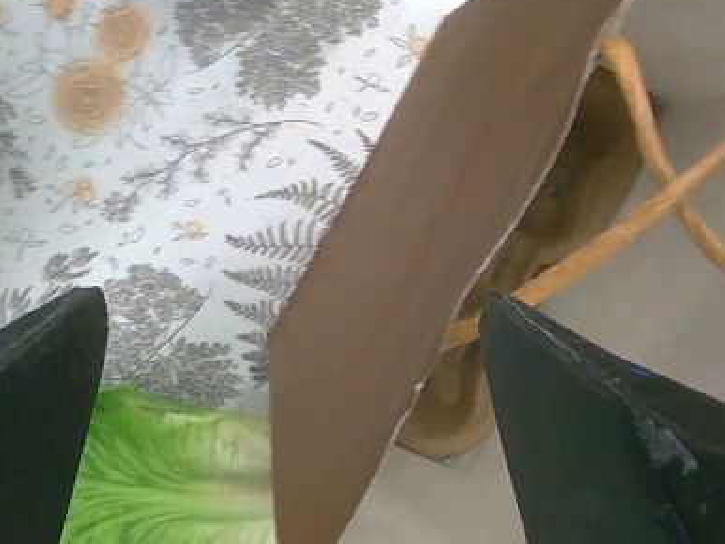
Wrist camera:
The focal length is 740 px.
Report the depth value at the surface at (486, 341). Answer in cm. 15.1 cm.
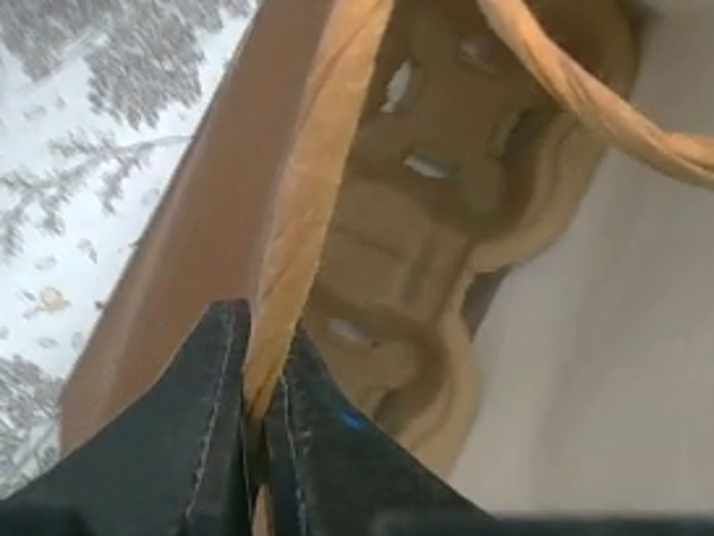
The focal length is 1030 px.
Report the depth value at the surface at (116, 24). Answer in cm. 41.3 cm.
